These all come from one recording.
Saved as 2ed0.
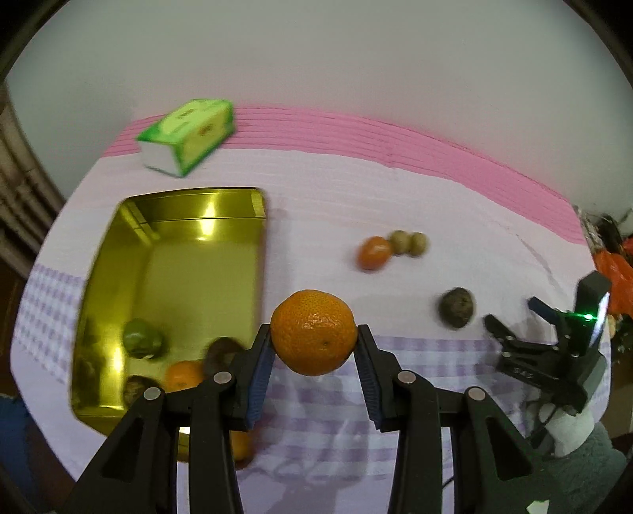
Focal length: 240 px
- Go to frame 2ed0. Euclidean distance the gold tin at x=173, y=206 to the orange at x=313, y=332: 0.22 meters
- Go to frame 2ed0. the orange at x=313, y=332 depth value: 0.10 meters
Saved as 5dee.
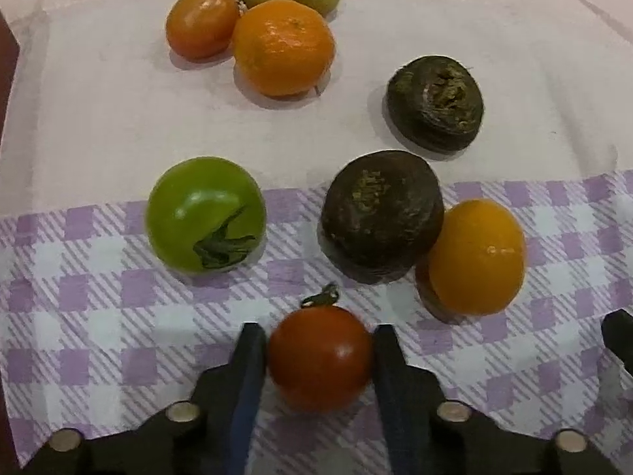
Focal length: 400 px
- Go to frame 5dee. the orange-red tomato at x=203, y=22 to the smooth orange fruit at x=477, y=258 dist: 0.14 meters
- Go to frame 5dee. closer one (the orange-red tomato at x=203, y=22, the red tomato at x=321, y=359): The red tomato
